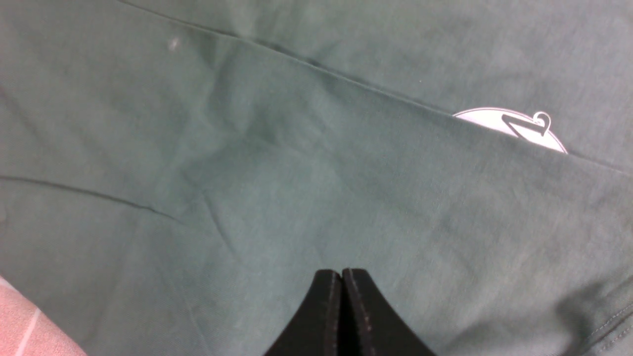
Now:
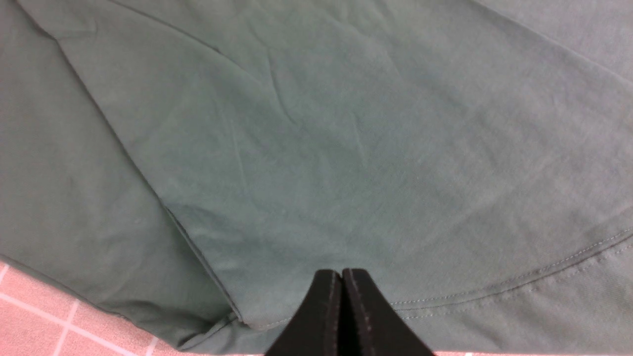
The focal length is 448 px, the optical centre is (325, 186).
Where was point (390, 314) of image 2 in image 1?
on the gripper
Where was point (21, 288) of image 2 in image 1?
out of view
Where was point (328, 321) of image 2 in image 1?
on the gripper
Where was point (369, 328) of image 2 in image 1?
on the gripper
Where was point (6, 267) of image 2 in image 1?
out of view
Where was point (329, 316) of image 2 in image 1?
on the gripper
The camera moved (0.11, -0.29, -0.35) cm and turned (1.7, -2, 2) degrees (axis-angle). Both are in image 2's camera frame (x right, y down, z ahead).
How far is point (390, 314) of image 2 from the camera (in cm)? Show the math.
Same point in image 1: it moves with the camera, so can't triangulate
Depth ≈ 9.0 cm
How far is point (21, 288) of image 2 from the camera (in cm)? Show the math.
Same point in image 1: out of view, so can't triangulate
Depth ≈ 25.1 cm
